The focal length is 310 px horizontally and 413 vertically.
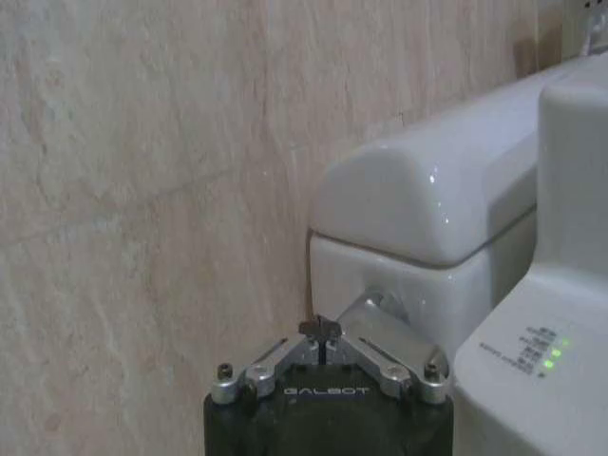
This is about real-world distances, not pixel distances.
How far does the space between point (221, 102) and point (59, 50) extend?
11.5cm

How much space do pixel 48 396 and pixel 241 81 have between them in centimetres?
23.9

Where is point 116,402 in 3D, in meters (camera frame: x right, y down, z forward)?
(-0.148, 0.099, 0.240)

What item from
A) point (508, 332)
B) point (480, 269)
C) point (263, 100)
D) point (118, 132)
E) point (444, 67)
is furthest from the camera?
point (444, 67)

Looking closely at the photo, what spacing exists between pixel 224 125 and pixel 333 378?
203 millimetres

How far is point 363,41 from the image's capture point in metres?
0.377

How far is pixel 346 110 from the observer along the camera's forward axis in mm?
365

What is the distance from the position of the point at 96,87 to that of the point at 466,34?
1.769 feet

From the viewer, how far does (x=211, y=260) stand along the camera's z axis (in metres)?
0.278

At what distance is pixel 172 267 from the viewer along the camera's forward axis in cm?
26.0

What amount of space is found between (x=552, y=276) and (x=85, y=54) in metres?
0.323

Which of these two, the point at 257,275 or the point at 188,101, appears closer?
the point at 188,101

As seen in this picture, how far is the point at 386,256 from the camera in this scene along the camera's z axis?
23.8 cm

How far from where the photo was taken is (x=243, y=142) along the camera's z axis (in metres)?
0.292

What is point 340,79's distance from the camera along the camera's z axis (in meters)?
0.358

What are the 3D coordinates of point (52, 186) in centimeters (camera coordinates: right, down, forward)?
(-17.8, -2.5, 21.7)

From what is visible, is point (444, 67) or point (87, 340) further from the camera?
point (444, 67)

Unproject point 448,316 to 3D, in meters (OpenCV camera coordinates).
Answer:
(0.094, 0.041, 0.205)

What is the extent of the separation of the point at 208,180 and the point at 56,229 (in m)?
0.111

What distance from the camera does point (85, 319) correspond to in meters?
0.229

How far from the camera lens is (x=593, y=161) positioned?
147 millimetres

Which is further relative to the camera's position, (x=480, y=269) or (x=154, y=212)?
(x=154, y=212)

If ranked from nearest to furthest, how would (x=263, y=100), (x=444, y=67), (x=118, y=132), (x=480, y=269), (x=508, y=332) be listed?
(x=508, y=332), (x=480, y=269), (x=118, y=132), (x=263, y=100), (x=444, y=67)
